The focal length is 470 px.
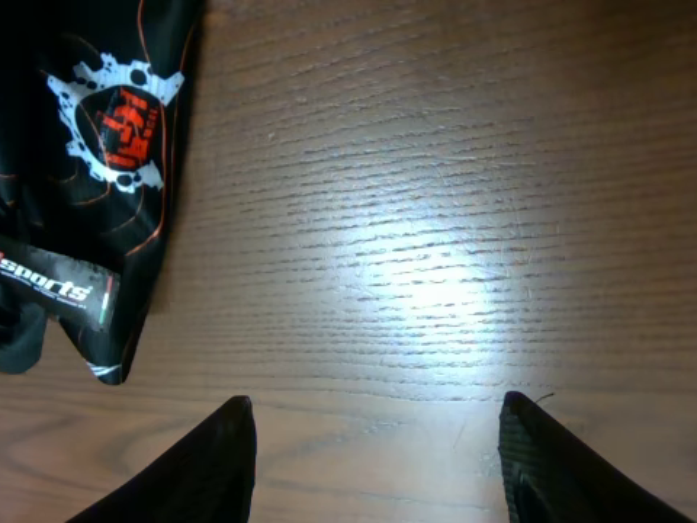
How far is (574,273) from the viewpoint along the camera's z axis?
16.4cm

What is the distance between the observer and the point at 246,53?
0.154 m

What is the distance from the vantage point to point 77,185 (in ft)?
0.601

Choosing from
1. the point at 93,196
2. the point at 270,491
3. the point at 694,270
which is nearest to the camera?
the point at 694,270

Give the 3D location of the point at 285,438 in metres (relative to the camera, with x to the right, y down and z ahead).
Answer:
(-0.033, 0.093, 0.251)

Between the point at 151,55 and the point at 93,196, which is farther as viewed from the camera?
the point at 93,196

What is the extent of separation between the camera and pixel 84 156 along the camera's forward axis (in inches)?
6.93

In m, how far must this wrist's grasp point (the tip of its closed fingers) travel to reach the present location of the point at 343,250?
0.097

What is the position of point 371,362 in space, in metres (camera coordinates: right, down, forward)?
(0.010, 0.045, 0.209)

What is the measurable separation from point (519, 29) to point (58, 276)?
0.614ft

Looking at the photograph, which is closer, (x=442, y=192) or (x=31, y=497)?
(x=442, y=192)

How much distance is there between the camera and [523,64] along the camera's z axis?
0.135 meters

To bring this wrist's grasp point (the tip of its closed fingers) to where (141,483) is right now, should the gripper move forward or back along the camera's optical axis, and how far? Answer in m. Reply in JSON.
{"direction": "back", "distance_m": 0.032}

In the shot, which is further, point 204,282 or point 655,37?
point 204,282

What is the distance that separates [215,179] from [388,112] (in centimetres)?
7.2

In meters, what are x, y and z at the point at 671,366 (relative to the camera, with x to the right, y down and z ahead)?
(0.124, 0.041, 0.173)

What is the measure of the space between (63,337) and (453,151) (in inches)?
8.68

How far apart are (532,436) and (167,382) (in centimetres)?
21.7

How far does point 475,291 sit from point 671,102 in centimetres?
8.7

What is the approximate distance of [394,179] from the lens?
0.163 m

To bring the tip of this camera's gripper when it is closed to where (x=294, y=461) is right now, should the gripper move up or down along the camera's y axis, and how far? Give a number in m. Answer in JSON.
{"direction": "down", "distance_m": 0.075}

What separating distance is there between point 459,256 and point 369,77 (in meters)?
0.070

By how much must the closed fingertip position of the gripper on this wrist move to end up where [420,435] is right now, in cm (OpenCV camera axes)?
(3.0, 4.9, 13.1)

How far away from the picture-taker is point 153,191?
0.597 ft

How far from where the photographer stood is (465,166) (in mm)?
155

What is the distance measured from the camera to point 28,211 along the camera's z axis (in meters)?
0.188

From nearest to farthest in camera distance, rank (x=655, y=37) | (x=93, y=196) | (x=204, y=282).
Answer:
(x=655, y=37), (x=93, y=196), (x=204, y=282)
